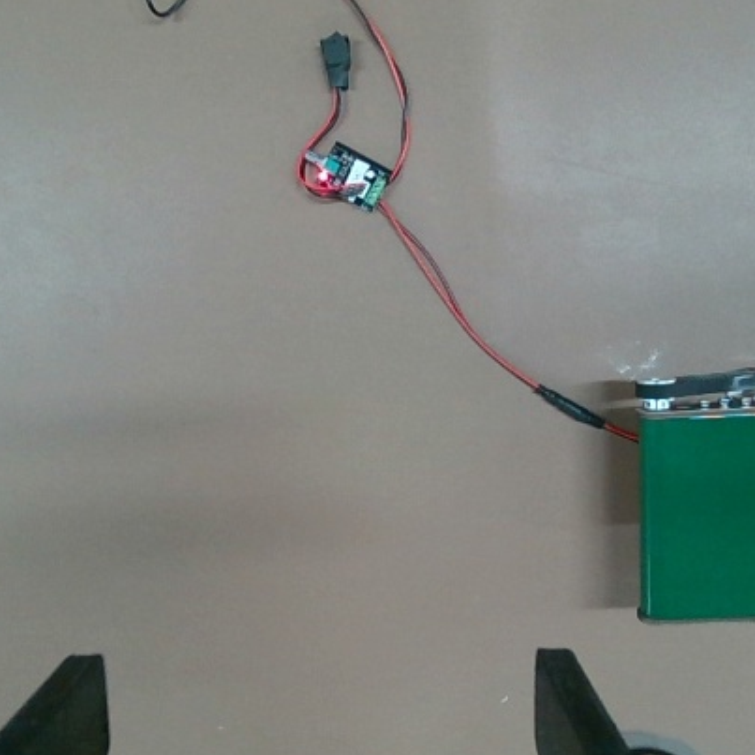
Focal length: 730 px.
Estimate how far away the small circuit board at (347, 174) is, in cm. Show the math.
Actual size ≈ 5.5 cm
Edges: (319, 159), (383, 194)
Apparent size = √((383 − 319)² + (194 − 159)²) = 73 px
Distance from the camera = focal length × actual size ÷ apparent size = 730 × 5.5 ÷ 73 = 55.0 cm
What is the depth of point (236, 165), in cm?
55.9
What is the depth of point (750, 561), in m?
0.513
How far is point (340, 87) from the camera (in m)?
0.538
